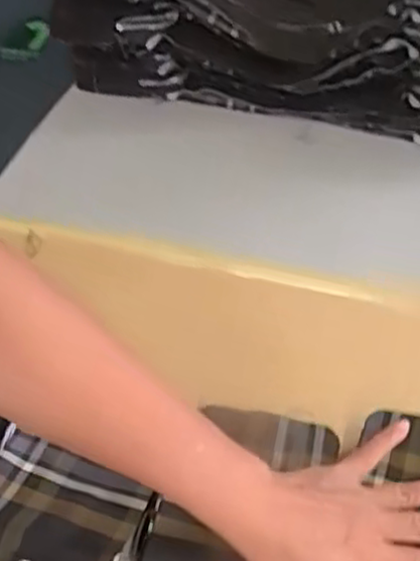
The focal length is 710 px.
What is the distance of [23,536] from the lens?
18.50 inches

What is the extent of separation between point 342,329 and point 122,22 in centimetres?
38.6

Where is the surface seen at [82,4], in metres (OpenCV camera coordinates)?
(-0.125, -0.272, 0.773)

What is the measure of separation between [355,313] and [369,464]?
188 mm

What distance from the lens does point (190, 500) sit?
40.5 centimetres

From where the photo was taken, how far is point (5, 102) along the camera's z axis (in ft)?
6.927

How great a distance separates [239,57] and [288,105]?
0.234 feet

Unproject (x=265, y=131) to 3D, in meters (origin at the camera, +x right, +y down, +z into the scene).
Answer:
(0.063, -0.158, 0.802)

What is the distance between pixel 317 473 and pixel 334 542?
0.050 meters

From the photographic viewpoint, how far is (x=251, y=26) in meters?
0.787

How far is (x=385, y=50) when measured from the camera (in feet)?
2.426

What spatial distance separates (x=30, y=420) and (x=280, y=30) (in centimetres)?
55.1

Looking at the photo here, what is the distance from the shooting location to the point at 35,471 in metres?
0.507

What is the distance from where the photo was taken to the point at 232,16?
78.4 cm

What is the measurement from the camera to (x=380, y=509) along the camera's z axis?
1.478 ft

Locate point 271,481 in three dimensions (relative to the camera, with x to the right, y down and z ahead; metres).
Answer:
(0.038, 0.124, 0.423)

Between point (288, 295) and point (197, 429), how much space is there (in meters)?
0.268

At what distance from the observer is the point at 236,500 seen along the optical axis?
0.405m
